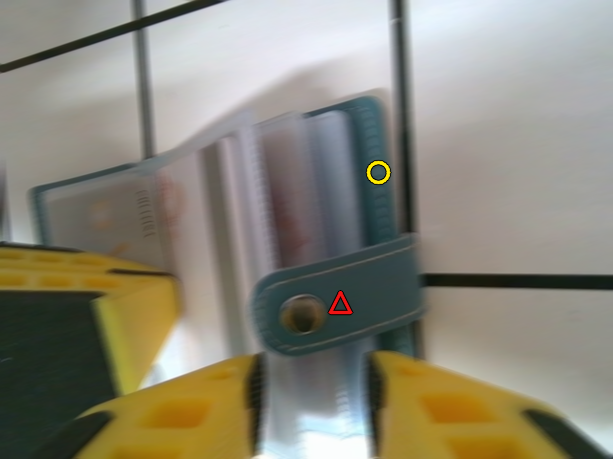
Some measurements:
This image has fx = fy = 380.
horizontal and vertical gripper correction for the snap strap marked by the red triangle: Right by 0.7 cm, then up by 1.3 cm
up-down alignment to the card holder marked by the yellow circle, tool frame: Up by 3.9 cm
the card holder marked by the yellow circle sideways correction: Right by 1.9 cm
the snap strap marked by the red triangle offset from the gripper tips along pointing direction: 1.1 cm
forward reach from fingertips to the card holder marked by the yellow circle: 4.0 cm
